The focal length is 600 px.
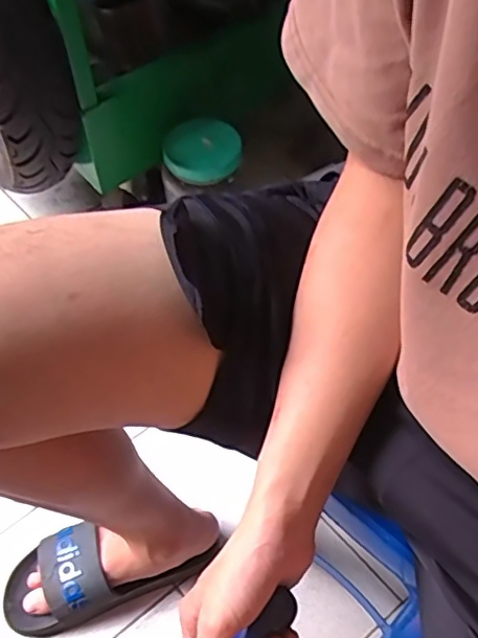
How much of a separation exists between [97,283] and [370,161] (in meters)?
0.182

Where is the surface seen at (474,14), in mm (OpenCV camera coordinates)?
(91, -113, 259)

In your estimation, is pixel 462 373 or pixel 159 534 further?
pixel 159 534

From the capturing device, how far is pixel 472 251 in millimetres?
308

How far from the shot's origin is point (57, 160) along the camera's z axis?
85.4 centimetres

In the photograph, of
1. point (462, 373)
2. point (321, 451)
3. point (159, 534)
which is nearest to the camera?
point (462, 373)

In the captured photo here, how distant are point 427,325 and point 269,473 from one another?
0.431 feet

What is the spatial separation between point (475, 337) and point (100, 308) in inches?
8.26

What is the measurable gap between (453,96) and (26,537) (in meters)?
0.670

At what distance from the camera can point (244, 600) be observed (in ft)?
1.116

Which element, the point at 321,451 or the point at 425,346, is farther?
the point at 321,451

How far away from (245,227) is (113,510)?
0.279 m

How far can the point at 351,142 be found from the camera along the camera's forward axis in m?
0.394

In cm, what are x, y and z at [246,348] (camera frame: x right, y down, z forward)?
(0.5, 2.3, 39.8)

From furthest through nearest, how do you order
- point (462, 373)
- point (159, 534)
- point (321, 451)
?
1. point (159, 534)
2. point (321, 451)
3. point (462, 373)

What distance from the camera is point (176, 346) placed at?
1.257 ft

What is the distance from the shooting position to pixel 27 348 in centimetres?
33.9

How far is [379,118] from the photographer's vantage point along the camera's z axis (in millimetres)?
367

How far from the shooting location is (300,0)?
1.356 feet

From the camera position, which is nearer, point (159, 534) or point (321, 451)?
point (321, 451)

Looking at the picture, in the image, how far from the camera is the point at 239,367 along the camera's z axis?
0.401 m

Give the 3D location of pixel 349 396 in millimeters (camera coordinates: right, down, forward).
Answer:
(72, 53, 385)

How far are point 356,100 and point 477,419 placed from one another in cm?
19.4
